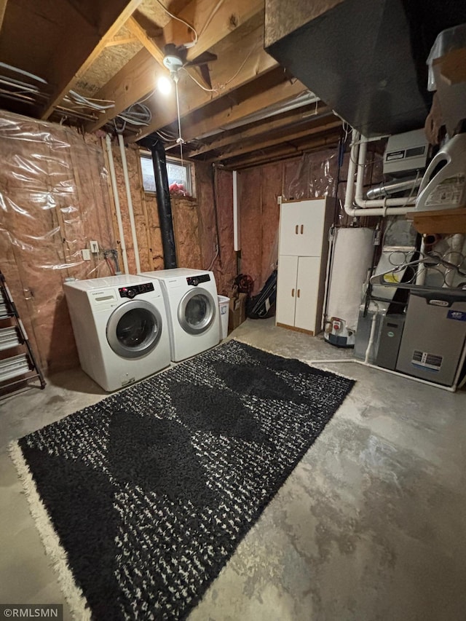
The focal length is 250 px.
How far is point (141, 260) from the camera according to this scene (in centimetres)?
307

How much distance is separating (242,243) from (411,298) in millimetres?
2789

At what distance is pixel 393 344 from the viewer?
2.32 metres

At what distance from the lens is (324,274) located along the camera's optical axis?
3117mm

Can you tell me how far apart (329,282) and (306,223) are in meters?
0.77

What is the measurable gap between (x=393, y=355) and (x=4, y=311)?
11.3ft

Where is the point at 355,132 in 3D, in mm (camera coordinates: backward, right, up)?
(-2455, 1217, 1770)

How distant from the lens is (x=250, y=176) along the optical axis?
3947 millimetres

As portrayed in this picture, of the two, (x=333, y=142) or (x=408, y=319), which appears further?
(x=333, y=142)

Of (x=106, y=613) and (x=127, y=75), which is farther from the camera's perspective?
(x=127, y=75)

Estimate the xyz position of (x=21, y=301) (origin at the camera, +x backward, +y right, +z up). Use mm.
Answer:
(-2264, -1935, 80)

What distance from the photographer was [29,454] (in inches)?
59.7

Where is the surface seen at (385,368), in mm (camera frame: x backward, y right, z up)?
(-2404, 1482, -559)

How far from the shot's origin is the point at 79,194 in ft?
8.03

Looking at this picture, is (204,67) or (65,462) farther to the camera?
(204,67)

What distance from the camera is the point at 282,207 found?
3145 millimetres

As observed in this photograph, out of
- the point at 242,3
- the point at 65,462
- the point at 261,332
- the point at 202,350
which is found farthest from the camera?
the point at 261,332

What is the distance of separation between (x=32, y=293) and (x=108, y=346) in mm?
997

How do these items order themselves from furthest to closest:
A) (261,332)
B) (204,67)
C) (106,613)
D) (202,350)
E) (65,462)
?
(261,332) → (202,350) → (204,67) → (65,462) → (106,613)

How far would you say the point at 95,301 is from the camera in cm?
194

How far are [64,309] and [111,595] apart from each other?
2286mm

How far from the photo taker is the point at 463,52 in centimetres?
72

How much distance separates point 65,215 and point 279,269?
2.49 metres
